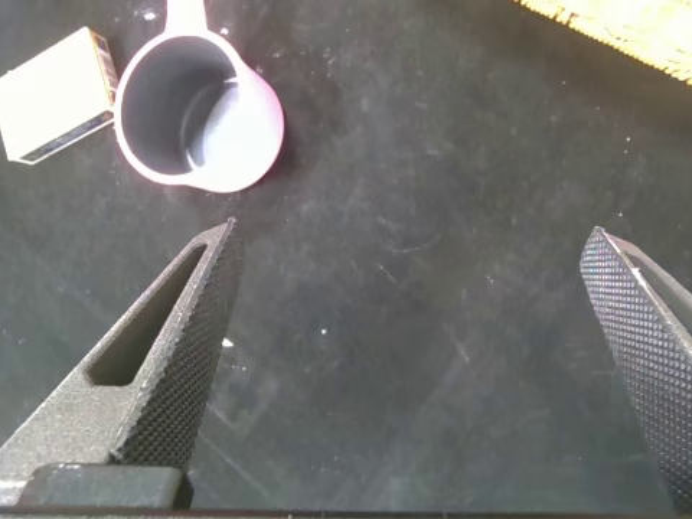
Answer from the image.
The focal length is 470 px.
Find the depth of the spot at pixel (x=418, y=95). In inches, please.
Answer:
Approximately 11.0 in.
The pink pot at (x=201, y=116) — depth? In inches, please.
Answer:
Somewhere near 12.9 in.
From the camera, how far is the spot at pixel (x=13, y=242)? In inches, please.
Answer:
That's 14.9 in.
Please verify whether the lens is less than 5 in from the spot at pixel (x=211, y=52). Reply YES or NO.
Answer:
NO
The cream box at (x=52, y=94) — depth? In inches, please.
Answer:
That's 13.7 in.
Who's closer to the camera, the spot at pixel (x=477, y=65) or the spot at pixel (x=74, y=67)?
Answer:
The closer one is the spot at pixel (x=477, y=65).
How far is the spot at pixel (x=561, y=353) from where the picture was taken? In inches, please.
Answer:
9.8 in, roughly.
